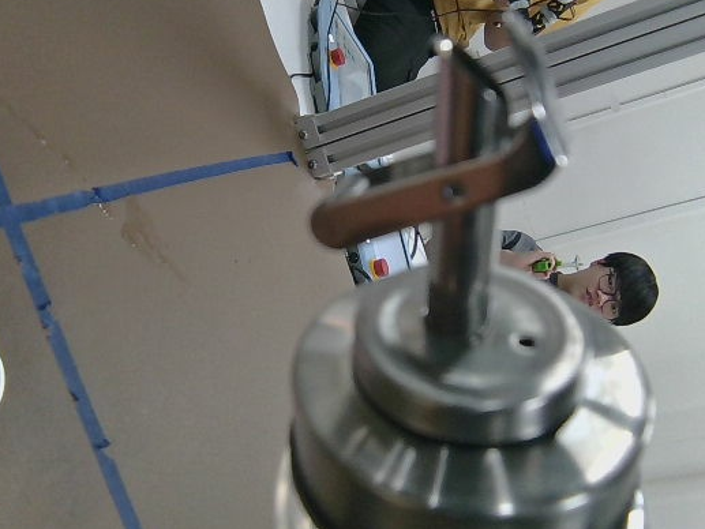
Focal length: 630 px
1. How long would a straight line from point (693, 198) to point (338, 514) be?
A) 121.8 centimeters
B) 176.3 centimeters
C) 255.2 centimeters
C
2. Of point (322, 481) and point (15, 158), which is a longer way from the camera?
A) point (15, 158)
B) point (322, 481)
A
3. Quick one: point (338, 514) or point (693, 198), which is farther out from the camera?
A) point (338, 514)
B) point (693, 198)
B
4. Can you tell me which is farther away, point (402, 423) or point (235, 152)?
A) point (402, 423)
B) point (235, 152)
B
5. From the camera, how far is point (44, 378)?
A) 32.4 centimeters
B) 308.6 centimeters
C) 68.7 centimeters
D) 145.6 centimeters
A
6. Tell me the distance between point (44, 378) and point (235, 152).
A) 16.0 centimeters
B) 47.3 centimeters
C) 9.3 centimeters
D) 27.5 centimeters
D
